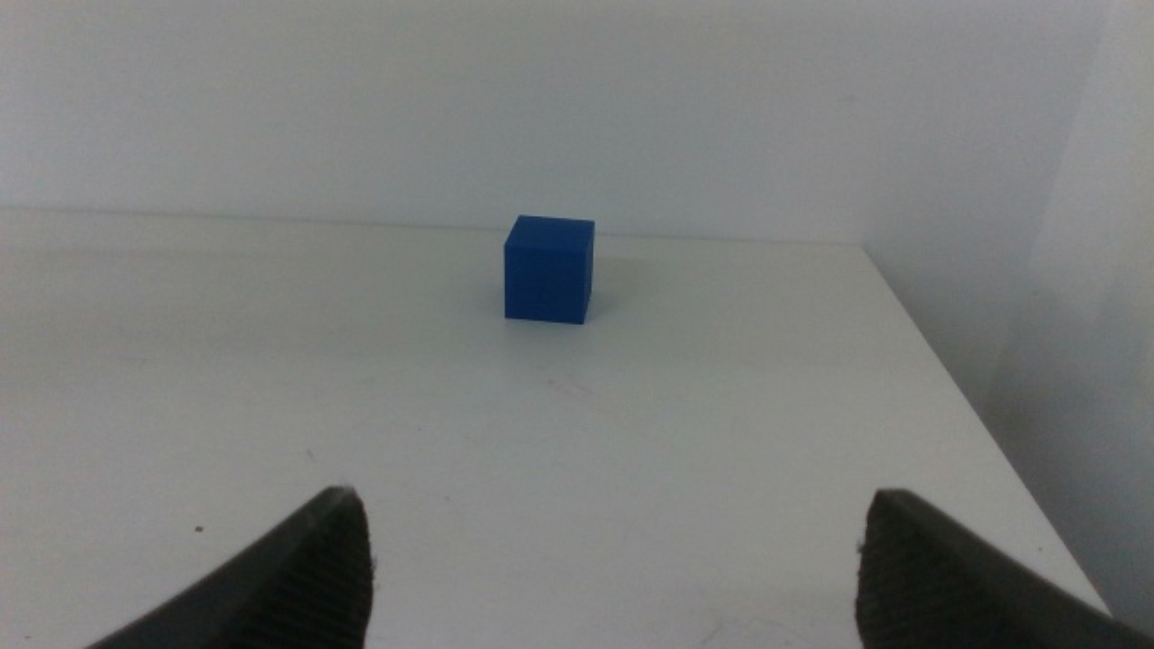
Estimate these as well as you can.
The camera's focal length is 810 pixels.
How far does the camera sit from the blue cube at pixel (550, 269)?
19.3 inches.

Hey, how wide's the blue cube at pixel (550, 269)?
2.1 inches.

